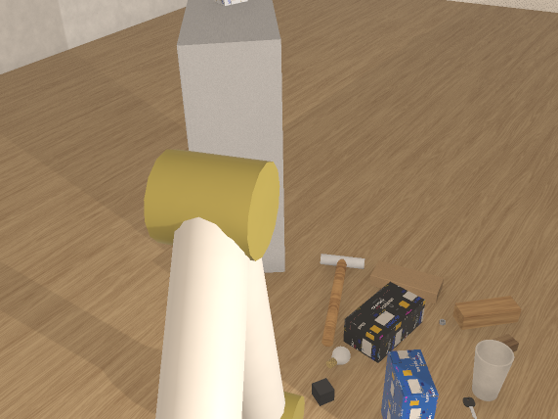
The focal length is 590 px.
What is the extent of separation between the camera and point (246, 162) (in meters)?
0.629

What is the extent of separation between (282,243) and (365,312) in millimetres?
287

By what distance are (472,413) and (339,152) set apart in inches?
42.62

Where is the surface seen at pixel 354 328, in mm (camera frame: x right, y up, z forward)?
(159, -253, 1280)

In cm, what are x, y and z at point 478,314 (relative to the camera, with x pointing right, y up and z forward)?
(43.4, -23.0, 133.8)

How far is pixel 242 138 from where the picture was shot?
1.314 meters

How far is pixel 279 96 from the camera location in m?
1.266

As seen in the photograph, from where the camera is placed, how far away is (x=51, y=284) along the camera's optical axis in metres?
1.499

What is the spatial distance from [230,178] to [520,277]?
1.113 meters

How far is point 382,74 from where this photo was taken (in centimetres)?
264.9

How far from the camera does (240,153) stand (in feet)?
4.377

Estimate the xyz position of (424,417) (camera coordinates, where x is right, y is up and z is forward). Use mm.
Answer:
(246, -352, 1030)

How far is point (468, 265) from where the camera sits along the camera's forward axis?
5.059 feet

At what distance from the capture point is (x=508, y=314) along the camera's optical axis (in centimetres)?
135.4

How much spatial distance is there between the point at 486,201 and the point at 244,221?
4.431 feet

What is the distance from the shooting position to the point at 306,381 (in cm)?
123.5
